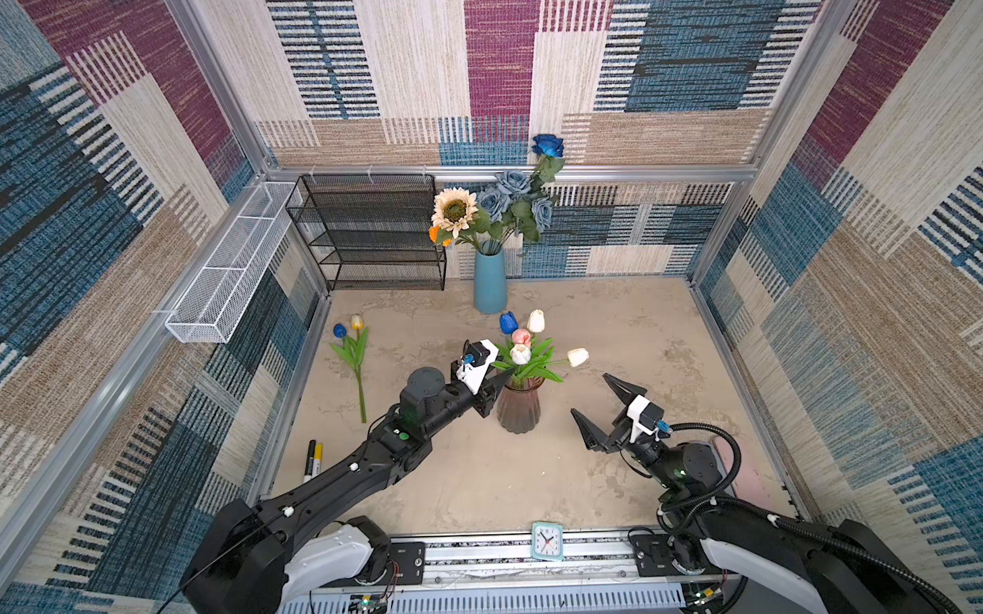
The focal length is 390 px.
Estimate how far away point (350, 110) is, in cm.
85.9
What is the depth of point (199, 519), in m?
0.732
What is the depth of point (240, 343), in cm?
86.0
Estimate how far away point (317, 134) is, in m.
0.897
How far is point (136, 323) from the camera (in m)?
0.614
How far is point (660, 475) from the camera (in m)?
0.668
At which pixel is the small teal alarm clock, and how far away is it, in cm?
(547, 538), 75.6 cm
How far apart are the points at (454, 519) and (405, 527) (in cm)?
10.1
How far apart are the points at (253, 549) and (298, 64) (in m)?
0.860
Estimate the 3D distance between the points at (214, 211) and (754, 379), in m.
1.336
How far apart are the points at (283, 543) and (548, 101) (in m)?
0.915
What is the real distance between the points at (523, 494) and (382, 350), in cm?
53.1
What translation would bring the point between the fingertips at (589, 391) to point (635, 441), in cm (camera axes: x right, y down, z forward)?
6.9, 7.7, -5.1
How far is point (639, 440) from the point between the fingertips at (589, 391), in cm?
11.8
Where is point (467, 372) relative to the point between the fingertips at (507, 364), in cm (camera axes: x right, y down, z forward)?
-6.9, 0.0, -11.5
